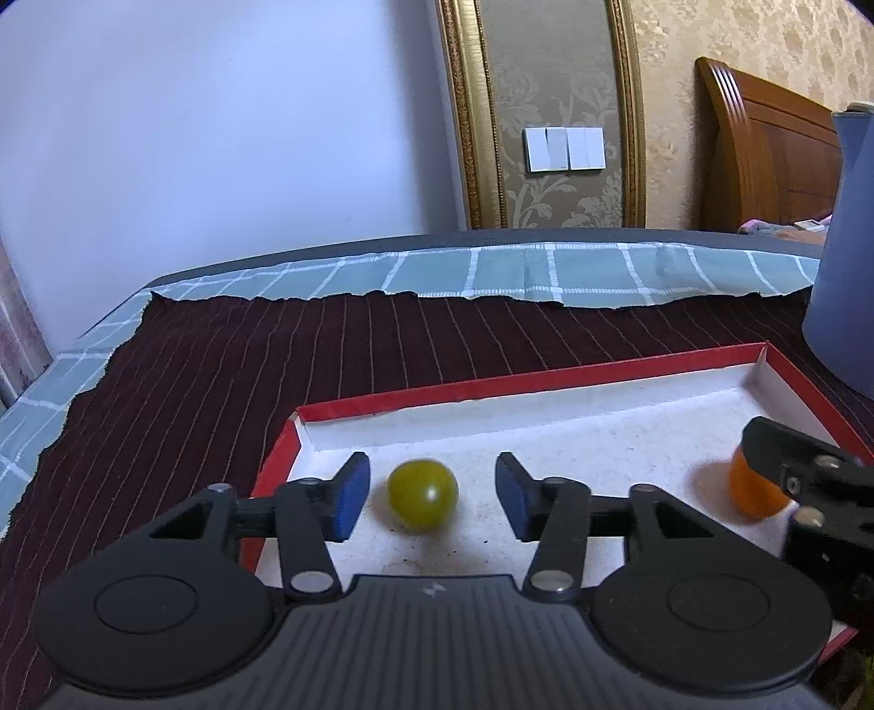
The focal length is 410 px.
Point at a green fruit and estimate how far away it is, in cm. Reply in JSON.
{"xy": [423, 489], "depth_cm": 17.3}
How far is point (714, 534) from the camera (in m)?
0.064
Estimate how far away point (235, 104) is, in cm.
64.3
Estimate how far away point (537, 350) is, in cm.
29.1
